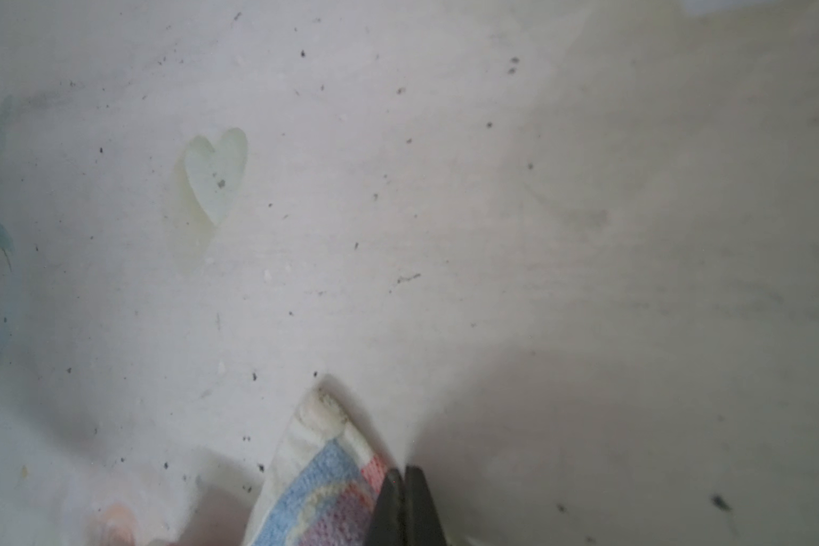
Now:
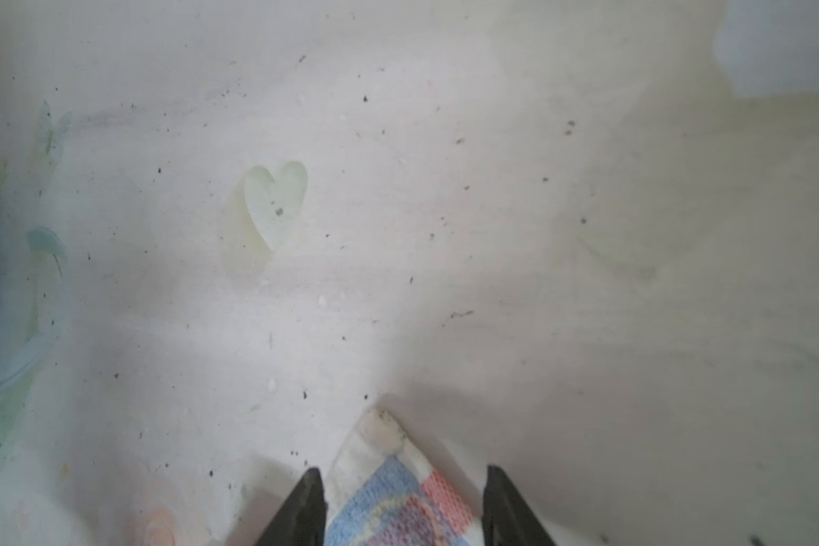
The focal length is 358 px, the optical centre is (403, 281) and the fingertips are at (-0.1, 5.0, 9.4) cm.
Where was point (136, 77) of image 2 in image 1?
[74, 51]
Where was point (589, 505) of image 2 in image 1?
[545, 473]
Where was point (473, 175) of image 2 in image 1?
[415, 126]
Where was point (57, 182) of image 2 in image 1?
[1, 171]
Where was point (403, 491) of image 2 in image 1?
[343, 477]
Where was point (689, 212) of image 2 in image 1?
[641, 147]
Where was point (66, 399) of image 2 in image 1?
[22, 398]
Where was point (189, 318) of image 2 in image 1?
[137, 304]
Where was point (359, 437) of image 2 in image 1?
[299, 422]
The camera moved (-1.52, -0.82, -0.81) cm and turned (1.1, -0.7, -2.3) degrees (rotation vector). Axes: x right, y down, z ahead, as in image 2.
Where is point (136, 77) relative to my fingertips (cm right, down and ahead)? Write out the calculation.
Same point in image 1: (74, 51)
Lens distortion: small
Without the rotation = (74, 51) rotated by (-1.1, 0.7, 2.3) degrees = (95, 50)
Parallax in x = 95 − 136 = -41 px
Pixels from centre = 95 − 403 = -308 px
Depth = (focal length × move right − pixels from centre × move ahead) ÷ parallax = (358 × (-1.52) − (-308) × (-0.81)) ÷ (-41) = (-544.16 − 249.48) ÷ (-41) = -793.64 ÷ (-41) = 19.4 cm
Right of the camera ≈ -14.5 cm
Down from the camera ≈ -10.5 cm
Offset = (right, down, depth) − fingertips = (-14.5, -10.5, 19.4) − (-0.1, 5.0, 9.4) = (-14.4, -15.5, 10.0) cm
Between the fingers? no
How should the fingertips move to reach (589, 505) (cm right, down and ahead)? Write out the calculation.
Same point in image 1: (545, 473)
Lens distortion: small
Without the rotation = (545, 473) rotated by (-1.1, 0.7, 2.3) degrees = (544, 489)
Parallax in x = 544 − 589 = -45 px
Pixels from centre = 544 − 403 = 141 px
Depth = (focal length × move right − pixels from centre × move ahead) ÷ parallax = (358 × (-1.52) − 141 × (-0.81)) ÷ (-45) = (-544.16 − (-114.21)) ÷ (-45) = -429.95 ÷ (-45) = 9.6 cm
Right of the camera ≈ 5.0 cm
Down from the camera ≈ 5.6 cm
Offset = (right, down, depth) − fingertips = (5.0, 5.6, 9.6) − (-0.1, 5.0, 9.4) = (5.1, 0.6, 0.2) cm
Between the fingers? no
